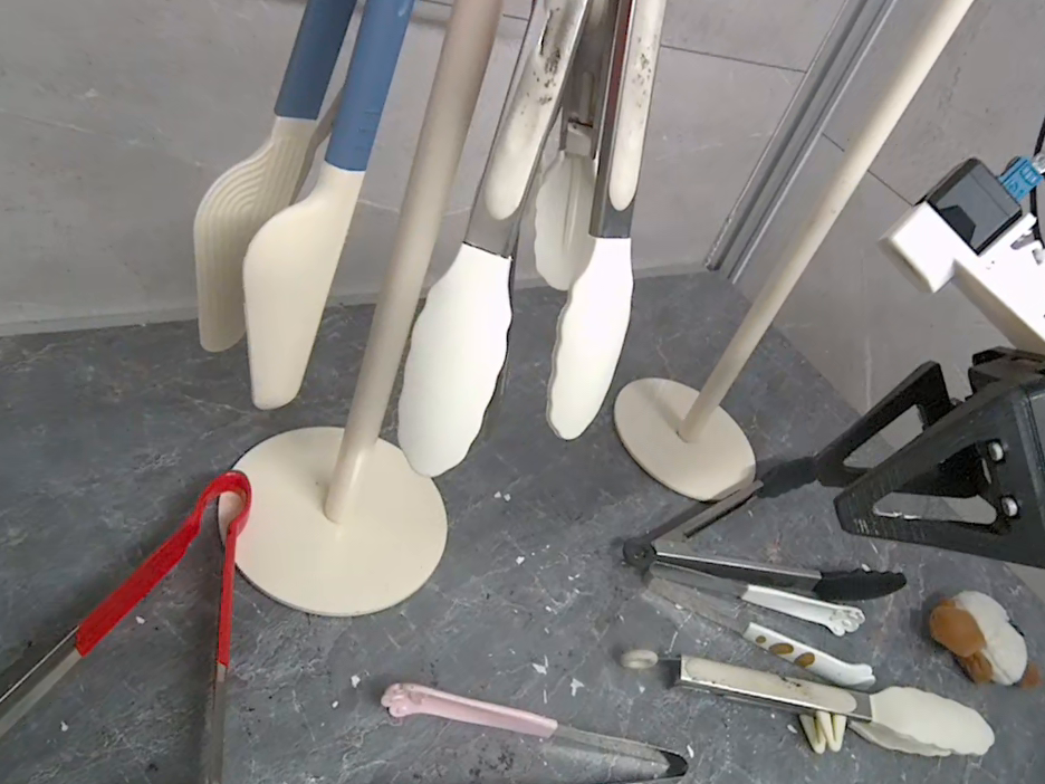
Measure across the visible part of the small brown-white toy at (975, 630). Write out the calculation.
Physical size ~ 9.8 cm
Edges: (945, 598), (1029, 687)
Apparent size = sqrt((1029 - 945)**2 + (687 - 598)**2) = 122 px
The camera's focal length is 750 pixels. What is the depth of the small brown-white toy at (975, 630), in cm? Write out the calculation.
Distance = focal length * physical size / apparent size = 750 * 9.8 / 122 = 60.2 cm
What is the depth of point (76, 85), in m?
0.436
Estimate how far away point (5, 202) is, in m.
0.452
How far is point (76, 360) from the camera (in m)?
0.484
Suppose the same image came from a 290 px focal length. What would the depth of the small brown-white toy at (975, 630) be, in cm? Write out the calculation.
Distance = focal length * physical size / apparent size = 290 * 9.8 / 122 = 23.3 cm
